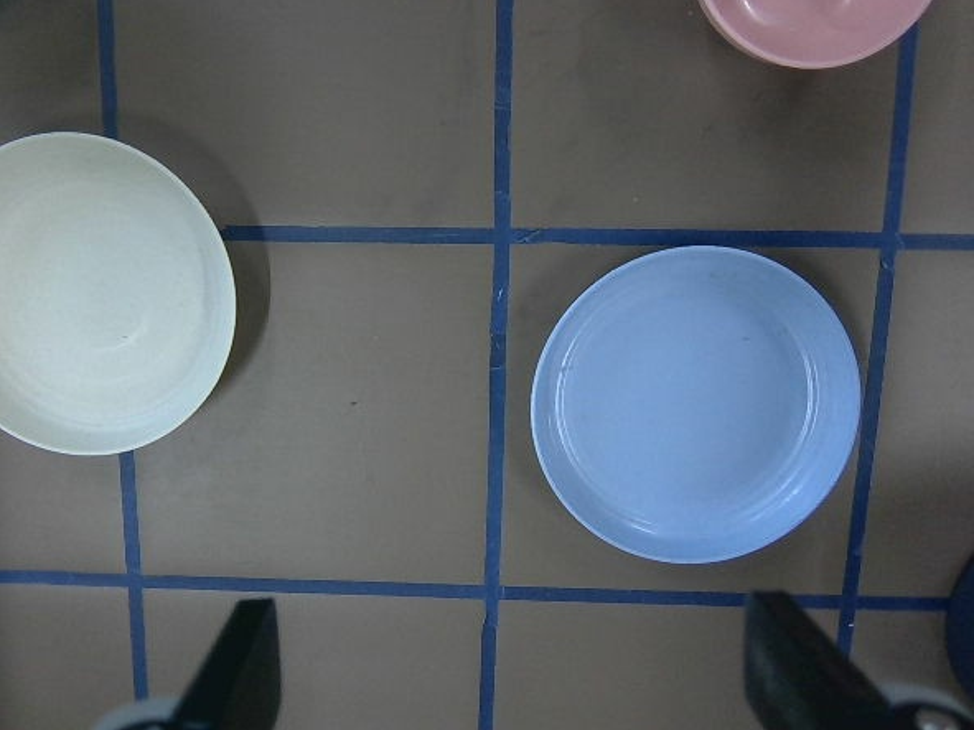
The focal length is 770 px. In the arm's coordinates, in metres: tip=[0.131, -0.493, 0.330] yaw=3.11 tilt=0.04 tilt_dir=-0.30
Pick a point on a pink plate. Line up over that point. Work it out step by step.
Pink plate: at (796, 2)
Going straight down, the gripper lands at: (491, 373)
Error right in the picture ≈ 0.179 m
Error up in the picture ≈ 0.217 m
Picture right, in the arm's axes = (cos(yaw), sin(yaw)) = (cos(3.11), sin(3.11)) = (-1.000, 0.032)
Picture up, in the arm's axes = (-sin(yaw), cos(yaw)) = (-0.032, -1.000)
Move = error right * picture right + error up * picture up = 0.179 * (-1.000, 0.032) + 0.217 * (-0.032, -1.000) = (-0.186, -0.211) m
Goal = tip + move = (0.131, -0.493) + (-0.186, -0.211) = (-0.055, -0.704) m
Length of the move = sqrt((-0.186)^2 + (-0.211)^2) = 0.281 m
Lined up before moving (within 0.02 m)? 0.281 >= 0.02, so no
